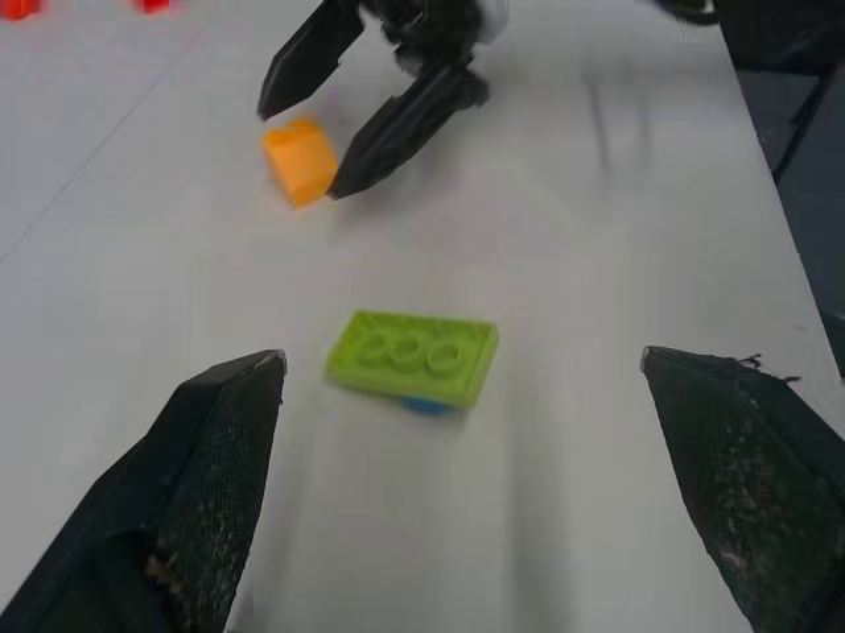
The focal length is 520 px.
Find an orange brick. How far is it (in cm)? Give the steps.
Location: (297, 161)
Endpoints: (284, 126), (320, 196)
Size in the image = sqrt((320 - 284)^2 + (196 - 126)^2) = 79 px
Actual size ≈ 4.0 cm
Distance from the camera = focal length * actual size / size in the image = 520 * 4.0 / 79 = 26.3 cm
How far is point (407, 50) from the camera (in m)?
0.234
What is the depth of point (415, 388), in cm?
18.4
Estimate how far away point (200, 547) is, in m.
0.065
